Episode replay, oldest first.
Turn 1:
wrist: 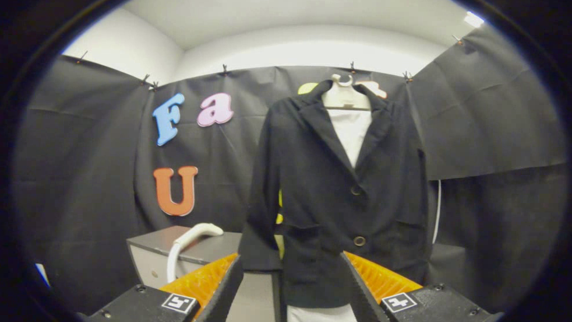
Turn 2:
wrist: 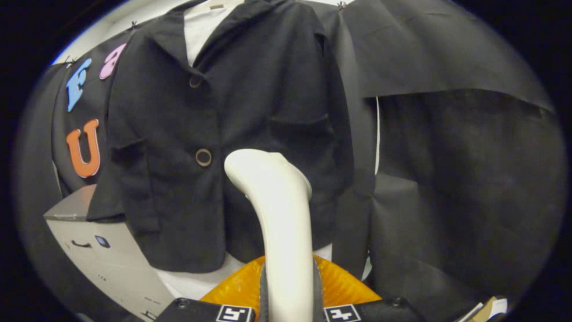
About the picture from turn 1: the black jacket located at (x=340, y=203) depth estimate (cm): 39.5
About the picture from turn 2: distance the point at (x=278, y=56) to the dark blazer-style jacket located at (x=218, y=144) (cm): 17.9
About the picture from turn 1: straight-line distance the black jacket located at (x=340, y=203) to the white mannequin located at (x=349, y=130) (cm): 20.9
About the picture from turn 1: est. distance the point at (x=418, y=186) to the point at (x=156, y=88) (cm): 153.6
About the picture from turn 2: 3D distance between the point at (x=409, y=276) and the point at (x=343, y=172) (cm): 78.3
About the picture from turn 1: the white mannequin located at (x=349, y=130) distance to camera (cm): 45.3
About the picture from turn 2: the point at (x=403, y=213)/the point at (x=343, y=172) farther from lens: point at (x=403, y=213)
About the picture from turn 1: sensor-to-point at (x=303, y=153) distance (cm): 44.1
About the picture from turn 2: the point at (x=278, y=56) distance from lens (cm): 24.6
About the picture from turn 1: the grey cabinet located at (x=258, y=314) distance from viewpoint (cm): 35.7
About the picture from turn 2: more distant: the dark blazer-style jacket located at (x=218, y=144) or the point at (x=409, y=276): point at (x=409, y=276)
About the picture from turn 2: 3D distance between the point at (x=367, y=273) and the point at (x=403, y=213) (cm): 53.8
